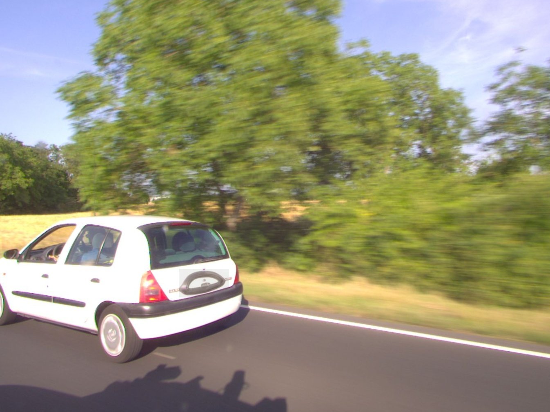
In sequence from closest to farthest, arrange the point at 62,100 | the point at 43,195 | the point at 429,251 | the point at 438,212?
the point at 429,251
the point at 438,212
the point at 62,100
the point at 43,195

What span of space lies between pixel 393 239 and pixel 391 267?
635 mm

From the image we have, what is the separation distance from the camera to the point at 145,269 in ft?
12.6

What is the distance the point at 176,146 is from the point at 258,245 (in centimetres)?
377

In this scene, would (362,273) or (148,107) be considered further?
(148,107)

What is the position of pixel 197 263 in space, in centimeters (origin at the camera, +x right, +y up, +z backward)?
(-69, -50, -362)

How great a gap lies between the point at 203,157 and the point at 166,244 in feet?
20.1

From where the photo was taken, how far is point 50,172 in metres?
63.3

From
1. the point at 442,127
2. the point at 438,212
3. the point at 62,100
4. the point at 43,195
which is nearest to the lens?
the point at 438,212

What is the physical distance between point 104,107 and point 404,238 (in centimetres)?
758

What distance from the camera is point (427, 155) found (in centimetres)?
2624

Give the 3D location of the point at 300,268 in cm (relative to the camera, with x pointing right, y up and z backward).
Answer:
(76, -175, -1164)

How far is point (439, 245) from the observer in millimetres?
8235

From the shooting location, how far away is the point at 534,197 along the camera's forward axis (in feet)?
23.1

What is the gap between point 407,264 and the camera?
26.7ft

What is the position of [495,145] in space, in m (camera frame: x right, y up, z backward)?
(10.61, 2.80, -18.91)

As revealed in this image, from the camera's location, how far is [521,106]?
660 inches

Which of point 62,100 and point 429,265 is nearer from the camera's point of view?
point 429,265

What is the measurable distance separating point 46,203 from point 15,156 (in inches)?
585

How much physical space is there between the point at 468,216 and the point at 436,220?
921 millimetres

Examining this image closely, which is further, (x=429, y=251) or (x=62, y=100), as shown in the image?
(x=62, y=100)

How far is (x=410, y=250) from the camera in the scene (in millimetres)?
8388

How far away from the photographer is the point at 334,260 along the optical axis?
978 cm
